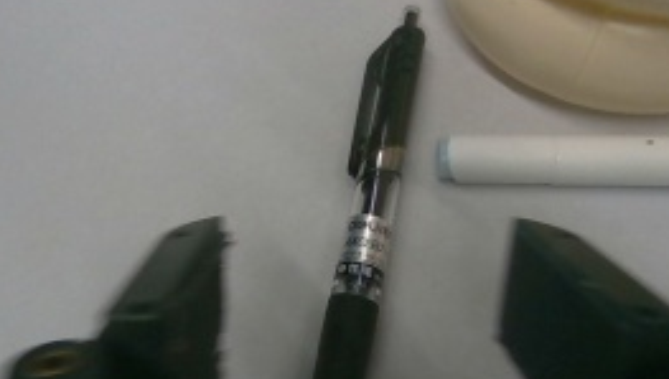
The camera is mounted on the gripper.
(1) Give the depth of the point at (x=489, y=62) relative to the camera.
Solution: It's about 17.1 cm away.
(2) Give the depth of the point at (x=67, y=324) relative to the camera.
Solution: It's about 13.4 cm away.
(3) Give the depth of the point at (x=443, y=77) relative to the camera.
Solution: It's about 16.9 cm away.
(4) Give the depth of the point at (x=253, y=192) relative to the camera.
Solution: It's about 15.2 cm away.
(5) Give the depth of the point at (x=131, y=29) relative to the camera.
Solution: It's about 18.7 cm away.
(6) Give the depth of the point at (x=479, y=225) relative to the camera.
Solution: It's about 14.3 cm away.
